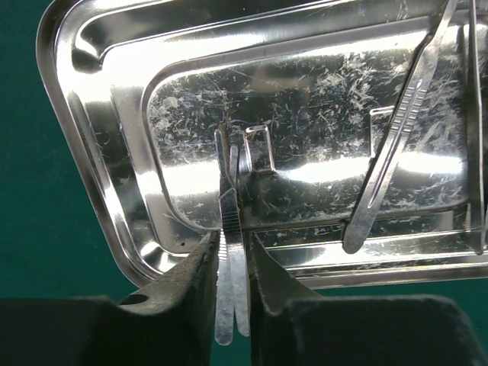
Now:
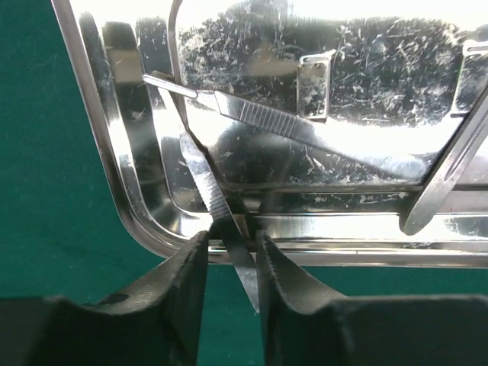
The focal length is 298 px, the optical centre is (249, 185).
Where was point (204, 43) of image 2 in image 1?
[170, 123]
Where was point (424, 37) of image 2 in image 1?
[336, 105]
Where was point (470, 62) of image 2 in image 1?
[375, 120]
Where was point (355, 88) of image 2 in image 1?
[292, 146]
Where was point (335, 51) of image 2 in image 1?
[271, 121]
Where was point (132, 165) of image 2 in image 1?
[123, 220]
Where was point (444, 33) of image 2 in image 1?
[351, 101]
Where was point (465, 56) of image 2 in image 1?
[371, 116]
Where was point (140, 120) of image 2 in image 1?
[127, 184]
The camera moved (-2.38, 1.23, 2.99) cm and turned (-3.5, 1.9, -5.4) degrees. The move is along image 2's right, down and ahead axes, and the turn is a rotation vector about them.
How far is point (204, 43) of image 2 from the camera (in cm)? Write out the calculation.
In image 1: (170, 123)
Lens distortion: small
Corrected for the turn = (170, 123) rotated by (3.5, -1.9, 5.4) degrees = (165, 95)
Shift in y = 95 − 43 = 52 px
Pixels from centre = 95 − 185 = -90 px
Depth = (focal length × move down − pixels from centre × move ahead) / shift = (298 × 1.23 − (-90) × 2.99) / 52 = (366.54 − (-269.1)) / 52 = 635.64 / 52 = 12.2 cm
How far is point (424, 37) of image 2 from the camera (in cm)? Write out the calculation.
In image 1: (336, 105)
Lens distortion: small
Corrected for the turn = (336, 105) rotated by (3.5, -1.9, 5.4) degrees = (335, 94)
Shift in x = 335 − 424 = -89 px
Pixels from centre = 335 − 249 = 86 px
Depth = (focal length × move right − pixels from centre × move ahead) / shift = (298 × (-2.38) − 86 × 2.99) / (-89) = (-709.24 − 257.14) / (-89) = -966.38 / (-89) = 10.9 cm
